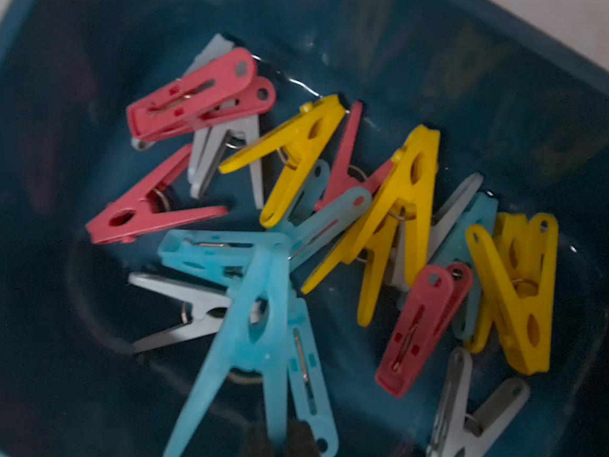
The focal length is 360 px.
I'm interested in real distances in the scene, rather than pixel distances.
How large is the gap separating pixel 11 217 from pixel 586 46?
0.249 m

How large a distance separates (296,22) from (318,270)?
8.6cm

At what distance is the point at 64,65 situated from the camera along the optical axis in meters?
0.112

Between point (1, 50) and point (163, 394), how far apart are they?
0.126 m

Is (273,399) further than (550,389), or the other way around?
(550,389)

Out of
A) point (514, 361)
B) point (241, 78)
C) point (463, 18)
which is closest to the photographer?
point (463, 18)

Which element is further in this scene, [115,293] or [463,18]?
[115,293]

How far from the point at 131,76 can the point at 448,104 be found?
12.1 cm

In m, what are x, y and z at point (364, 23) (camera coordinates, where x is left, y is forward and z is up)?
(-0.018, 0.118, 0.059)

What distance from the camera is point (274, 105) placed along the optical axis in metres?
0.156

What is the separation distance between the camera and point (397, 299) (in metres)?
0.159

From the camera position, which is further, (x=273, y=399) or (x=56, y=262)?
(x=56, y=262)

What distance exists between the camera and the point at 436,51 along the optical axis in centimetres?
11.5

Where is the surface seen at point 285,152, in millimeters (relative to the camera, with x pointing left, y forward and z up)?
(9, 150, 29)

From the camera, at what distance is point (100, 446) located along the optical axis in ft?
0.357

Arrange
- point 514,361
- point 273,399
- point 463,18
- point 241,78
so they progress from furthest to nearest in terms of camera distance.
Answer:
point 514,361
point 241,78
point 463,18
point 273,399

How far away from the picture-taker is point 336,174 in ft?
0.490

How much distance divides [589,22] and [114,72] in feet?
0.687

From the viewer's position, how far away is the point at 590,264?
16.1cm

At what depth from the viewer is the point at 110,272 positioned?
0.490 feet

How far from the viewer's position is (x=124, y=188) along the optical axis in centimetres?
15.0

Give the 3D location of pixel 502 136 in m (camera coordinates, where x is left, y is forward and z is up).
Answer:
(-0.067, 0.131, 0.029)

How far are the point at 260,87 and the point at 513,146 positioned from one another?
0.093 meters
